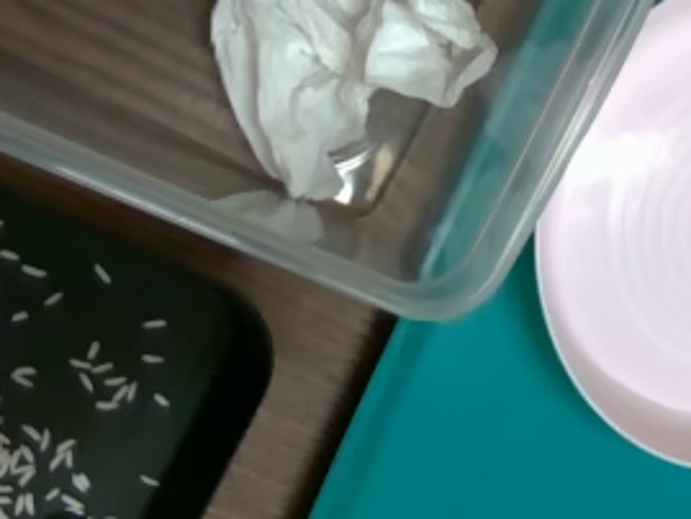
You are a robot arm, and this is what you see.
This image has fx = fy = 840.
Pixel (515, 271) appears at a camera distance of 298 mm.
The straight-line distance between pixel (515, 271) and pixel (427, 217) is 40 mm.
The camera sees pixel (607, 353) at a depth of 302 mm.
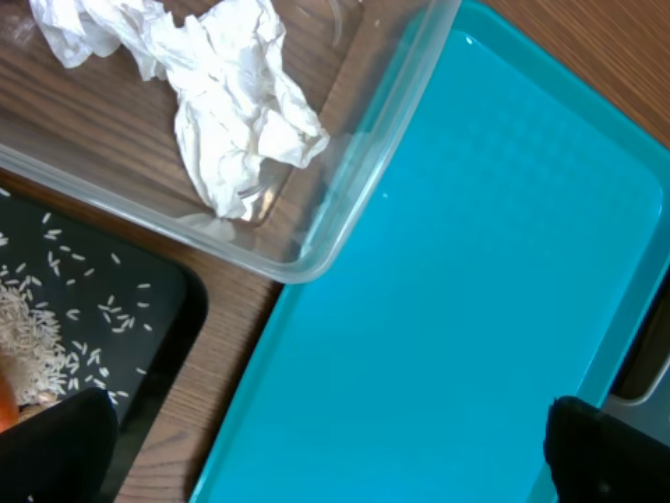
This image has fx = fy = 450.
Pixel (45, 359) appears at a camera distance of 251 mm.
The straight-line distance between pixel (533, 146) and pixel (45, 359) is 354 mm.
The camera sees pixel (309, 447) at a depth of 319 mm.
